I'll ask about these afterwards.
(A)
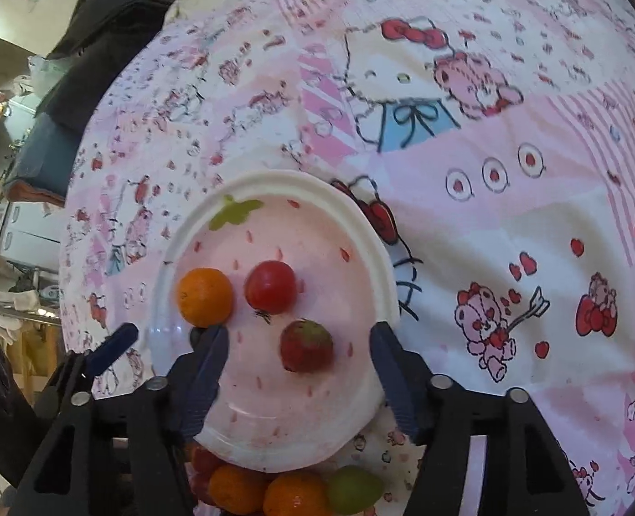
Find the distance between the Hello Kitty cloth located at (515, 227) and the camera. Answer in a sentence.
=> The range from the camera to the Hello Kitty cloth located at (515, 227) is 4.3 inches.
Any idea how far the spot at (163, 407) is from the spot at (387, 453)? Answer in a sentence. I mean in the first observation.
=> The distance separating the spot at (163, 407) and the spot at (387, 453) is roughly 4.7 inches.
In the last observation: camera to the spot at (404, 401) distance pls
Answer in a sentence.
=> The distance between the lens and the spot at (404, 401) is 3.0 inches.
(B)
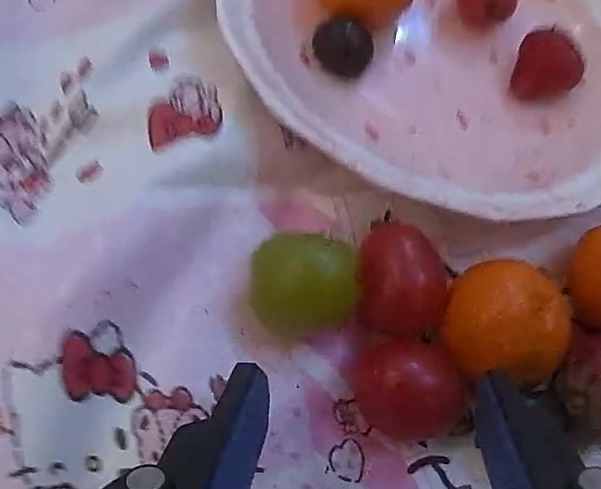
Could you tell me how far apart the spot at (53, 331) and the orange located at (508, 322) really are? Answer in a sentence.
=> The real-world distance between the spot at (53, 331) and the orange located at (508, 322) is approximately 5.1 inches.
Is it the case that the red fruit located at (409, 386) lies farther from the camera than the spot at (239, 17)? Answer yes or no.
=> No
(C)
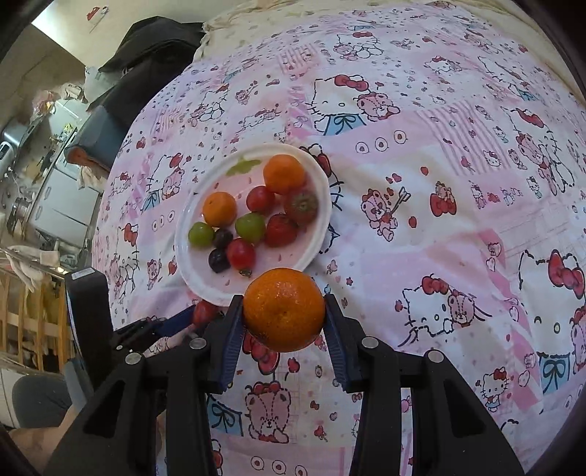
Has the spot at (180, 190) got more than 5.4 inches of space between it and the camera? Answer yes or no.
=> Yes
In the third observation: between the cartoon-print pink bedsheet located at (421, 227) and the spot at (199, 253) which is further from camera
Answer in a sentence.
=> As for the cartoon-print pink bedsheet located at (421, 227) and the spot at (199, 253), the farther away is the spot at (199, 253).
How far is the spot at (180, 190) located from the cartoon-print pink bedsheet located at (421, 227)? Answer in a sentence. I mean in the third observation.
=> The 3D distance between the spot at (180, 190) and the cartoon-print pink bedsheet located at (421, 227) comes to 12.4 inches.
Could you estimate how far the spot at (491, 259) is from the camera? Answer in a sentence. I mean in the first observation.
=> The camera is separated from the spot at (491, 259) by 4.4 inches.
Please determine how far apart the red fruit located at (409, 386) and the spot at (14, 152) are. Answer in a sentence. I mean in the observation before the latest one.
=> The spot at (14, 152) lies at a distance from the red fruit located at (409, 386) of about 6.2 inches.
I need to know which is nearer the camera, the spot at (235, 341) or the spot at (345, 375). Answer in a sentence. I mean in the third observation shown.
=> From the camera's viewpoint, the closer of the spot at (235, 341) and the spot at (345, 375) is the spot at (345, 375).
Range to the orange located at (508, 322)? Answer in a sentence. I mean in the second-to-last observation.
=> The distance between the lens and the orange located at (508, 322) is 5.5 inches.
